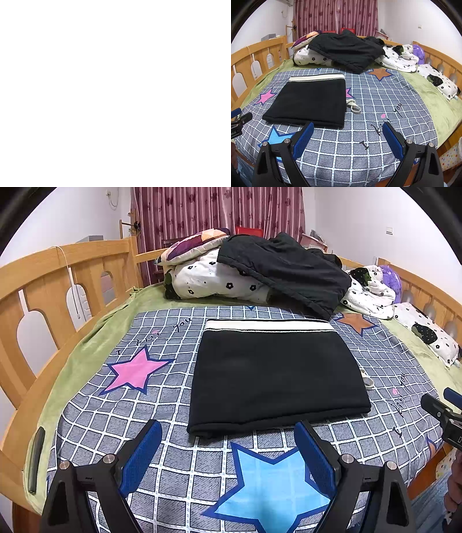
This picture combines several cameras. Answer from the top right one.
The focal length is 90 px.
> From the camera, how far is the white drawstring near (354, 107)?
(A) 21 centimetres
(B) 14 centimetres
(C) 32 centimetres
(C) 32 centimetres
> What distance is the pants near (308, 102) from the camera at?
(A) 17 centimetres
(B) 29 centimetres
(B) 29 centimetres
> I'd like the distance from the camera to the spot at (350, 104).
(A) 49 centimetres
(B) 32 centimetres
(B) 32 centimetres
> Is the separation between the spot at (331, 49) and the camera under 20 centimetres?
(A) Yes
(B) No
(B) No
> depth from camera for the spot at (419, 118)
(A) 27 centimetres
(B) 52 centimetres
(A) 27 centimetres
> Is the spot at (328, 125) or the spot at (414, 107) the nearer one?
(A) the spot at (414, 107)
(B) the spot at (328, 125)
(B) the spot at (328, 125)
